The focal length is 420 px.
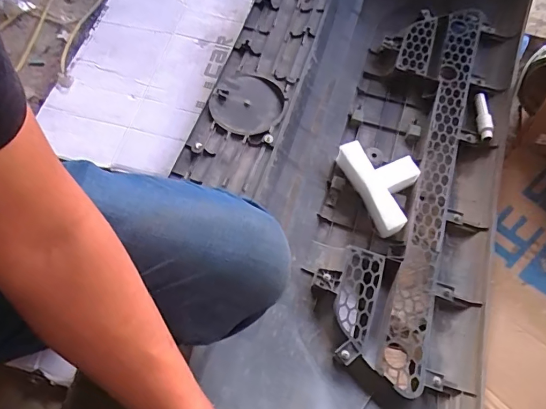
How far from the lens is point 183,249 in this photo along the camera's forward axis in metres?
0.418

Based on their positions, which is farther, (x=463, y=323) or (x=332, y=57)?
(x=332, y=57)

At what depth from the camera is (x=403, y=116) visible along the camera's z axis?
0.871 m

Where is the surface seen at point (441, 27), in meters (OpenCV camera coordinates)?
(0.370, -0.388, 0.927)

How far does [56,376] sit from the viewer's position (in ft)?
2.218

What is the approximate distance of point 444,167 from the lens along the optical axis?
782mm

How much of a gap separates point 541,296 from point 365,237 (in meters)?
0.304

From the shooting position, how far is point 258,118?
0.783 meters

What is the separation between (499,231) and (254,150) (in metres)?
0.471

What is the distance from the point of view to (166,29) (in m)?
0.961

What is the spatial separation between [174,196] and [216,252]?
0.083m

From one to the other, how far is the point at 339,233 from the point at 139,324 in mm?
462

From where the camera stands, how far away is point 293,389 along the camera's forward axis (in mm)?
606

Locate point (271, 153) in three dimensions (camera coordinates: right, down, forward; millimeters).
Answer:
(-2, -89, 743)

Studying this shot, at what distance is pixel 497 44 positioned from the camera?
92.1cm

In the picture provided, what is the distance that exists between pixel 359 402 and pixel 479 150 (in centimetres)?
52.1

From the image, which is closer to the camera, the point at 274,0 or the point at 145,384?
the point at 145,384

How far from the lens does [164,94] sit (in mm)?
871

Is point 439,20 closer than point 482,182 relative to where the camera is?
No

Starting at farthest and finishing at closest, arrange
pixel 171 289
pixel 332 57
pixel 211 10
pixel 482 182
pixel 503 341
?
pixel 211 10, pixel 332 57, pixel 482 182, pixel 503 341, pixel 171 289

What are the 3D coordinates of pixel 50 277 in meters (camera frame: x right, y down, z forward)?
(-0.174, 0.057, 0.332)

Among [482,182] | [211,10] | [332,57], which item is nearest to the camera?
[482,182]

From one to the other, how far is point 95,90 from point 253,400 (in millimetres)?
684
